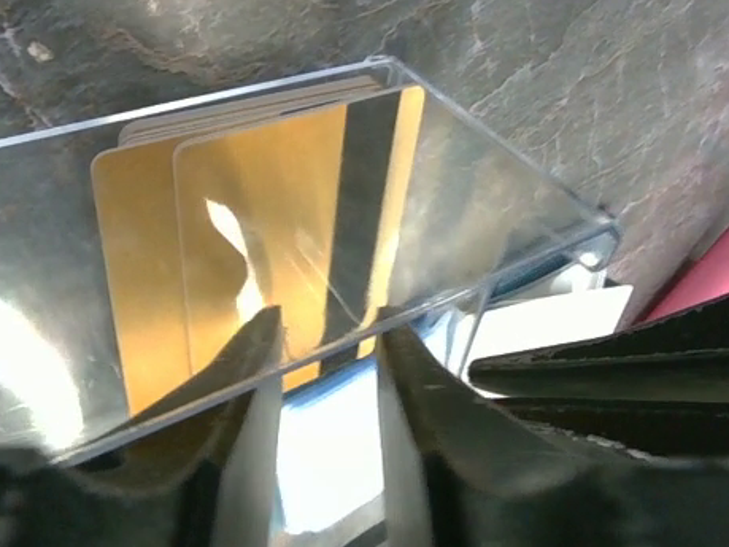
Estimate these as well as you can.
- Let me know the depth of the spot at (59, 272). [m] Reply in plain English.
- The spot at (59, 272) lies at roughly 0.134 meters from the camera.
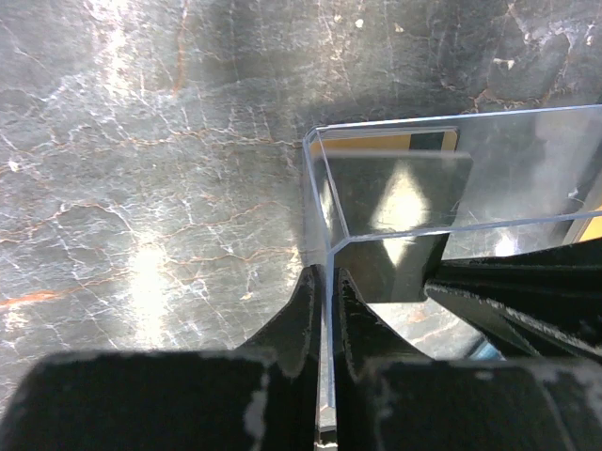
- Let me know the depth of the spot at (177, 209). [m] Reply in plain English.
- The spot at (177, 209) lies at roughly 0.163 meters from the camera.
